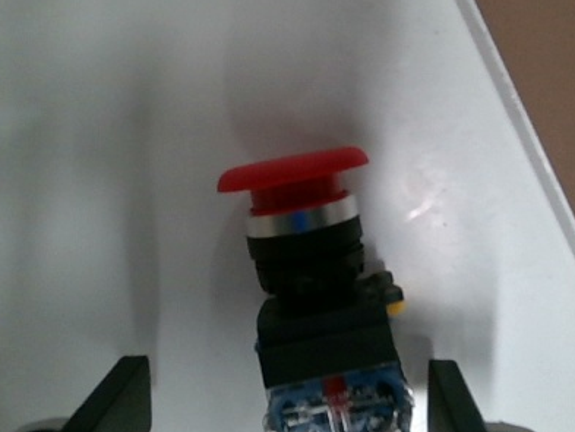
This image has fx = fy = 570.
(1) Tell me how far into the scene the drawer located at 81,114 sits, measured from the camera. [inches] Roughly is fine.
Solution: 7 inches.
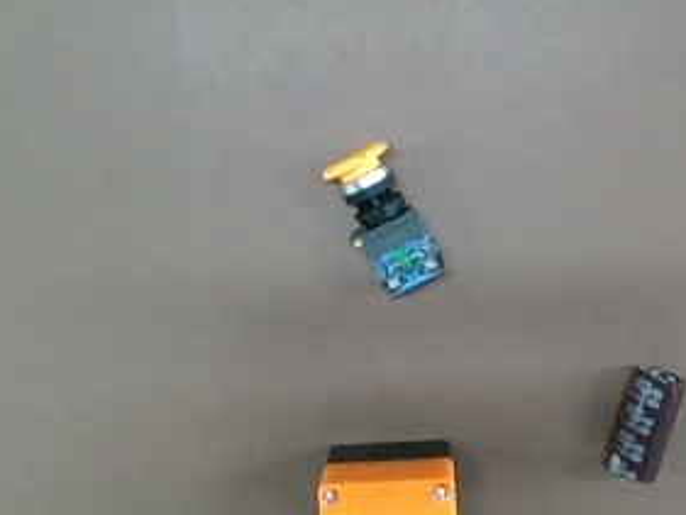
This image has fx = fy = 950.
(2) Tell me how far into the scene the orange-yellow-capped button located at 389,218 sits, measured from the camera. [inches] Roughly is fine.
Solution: 20 inches.
